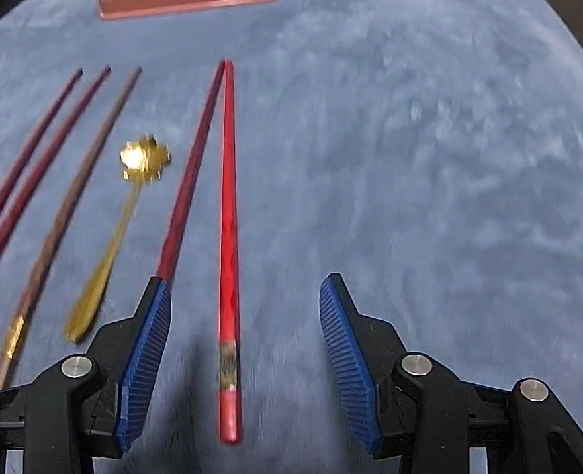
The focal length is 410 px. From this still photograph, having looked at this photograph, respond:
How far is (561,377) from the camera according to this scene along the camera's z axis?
142mm

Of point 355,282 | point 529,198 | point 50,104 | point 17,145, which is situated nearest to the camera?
point 355,282

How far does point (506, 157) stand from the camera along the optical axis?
0.693ft

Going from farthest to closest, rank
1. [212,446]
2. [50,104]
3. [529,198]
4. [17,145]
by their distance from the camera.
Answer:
[50,104], [17,145], [529,198], [212,446]

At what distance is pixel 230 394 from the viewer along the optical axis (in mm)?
144

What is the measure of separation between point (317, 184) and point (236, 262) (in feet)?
0.191

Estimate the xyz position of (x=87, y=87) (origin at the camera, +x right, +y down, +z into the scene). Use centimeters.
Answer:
(-15.2, -11.0, 26.6)

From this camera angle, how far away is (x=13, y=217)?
0.194 m

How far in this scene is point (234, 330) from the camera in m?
0.159

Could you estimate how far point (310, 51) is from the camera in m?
0.276

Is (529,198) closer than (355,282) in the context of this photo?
No

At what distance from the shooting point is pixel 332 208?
0.196 meters

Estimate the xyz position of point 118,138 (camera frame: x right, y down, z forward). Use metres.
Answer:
(-0.106, -0.059, 0.230)

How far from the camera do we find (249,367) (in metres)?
0.154

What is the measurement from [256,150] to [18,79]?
24.7 centimetres

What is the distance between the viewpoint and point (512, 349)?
15.2 centimetres

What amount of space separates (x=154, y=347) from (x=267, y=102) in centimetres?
18.3

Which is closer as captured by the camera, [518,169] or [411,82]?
[518,169]

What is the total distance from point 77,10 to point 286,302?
1.360 feet

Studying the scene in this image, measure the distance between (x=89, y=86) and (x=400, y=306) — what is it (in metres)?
0.254

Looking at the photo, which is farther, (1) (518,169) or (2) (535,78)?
(2) (535,78)

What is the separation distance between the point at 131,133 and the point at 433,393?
8.76 inches

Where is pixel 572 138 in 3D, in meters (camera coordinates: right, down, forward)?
(0.188, -0.058, 0.220)
